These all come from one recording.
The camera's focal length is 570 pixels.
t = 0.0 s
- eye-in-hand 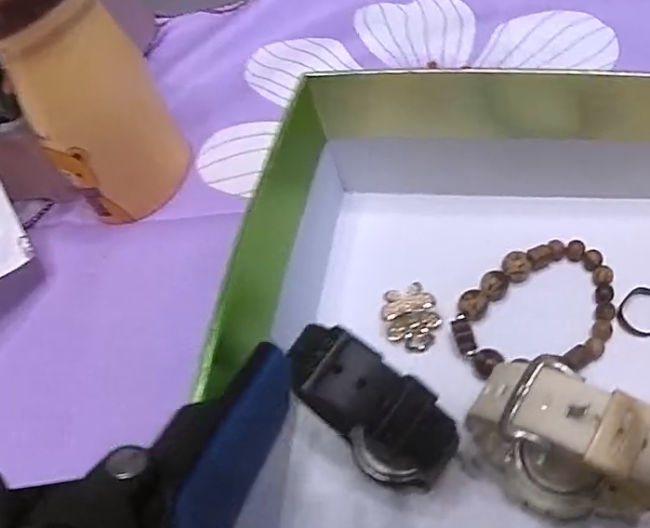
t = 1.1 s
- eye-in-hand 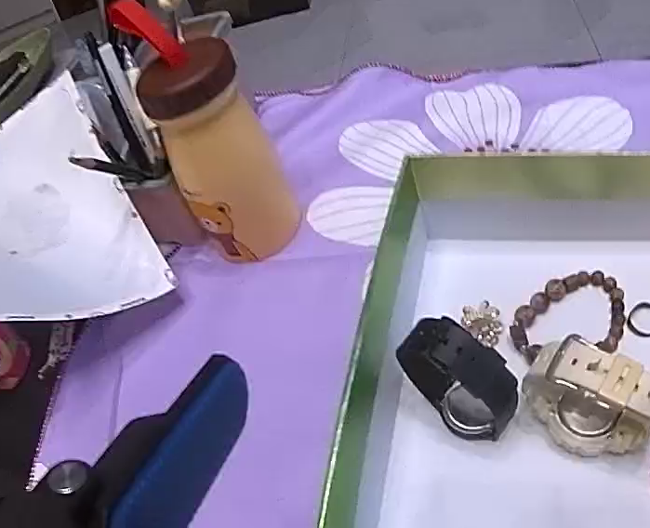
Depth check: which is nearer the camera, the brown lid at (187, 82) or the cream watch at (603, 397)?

cream watch

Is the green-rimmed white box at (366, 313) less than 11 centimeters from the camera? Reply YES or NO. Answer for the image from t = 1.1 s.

NO

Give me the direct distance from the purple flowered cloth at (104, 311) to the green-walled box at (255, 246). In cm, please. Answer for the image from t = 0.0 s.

12.6

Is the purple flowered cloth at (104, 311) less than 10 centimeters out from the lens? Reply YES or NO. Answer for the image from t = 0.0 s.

NO

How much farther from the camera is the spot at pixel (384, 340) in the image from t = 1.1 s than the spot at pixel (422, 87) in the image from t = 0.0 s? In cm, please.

7.3

